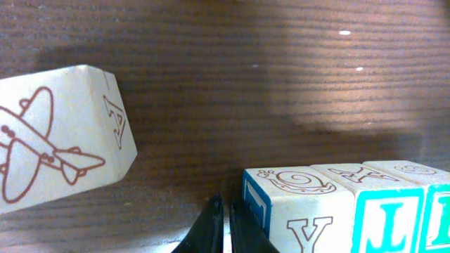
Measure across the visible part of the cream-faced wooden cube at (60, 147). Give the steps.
True size ≈ 3.0 cm
Endpoints: (46, 72), (70, 194)
Apparent size = √((70 − 46)² + (194 − 72)²) = 124 px
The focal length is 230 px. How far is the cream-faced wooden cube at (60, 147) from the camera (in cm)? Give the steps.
Depth = focal length × true size ÷ apparent size = 230 × 3.0 ÷ 124 = 5.6 cm
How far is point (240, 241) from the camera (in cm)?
6.1
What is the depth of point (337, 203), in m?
0.07
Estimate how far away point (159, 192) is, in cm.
9.1
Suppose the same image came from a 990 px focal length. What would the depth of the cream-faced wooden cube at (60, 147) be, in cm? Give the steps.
Depth = focal length × true size ÷ apparent size = 990 × 3.0 ÷ 124 = 24.0 cm
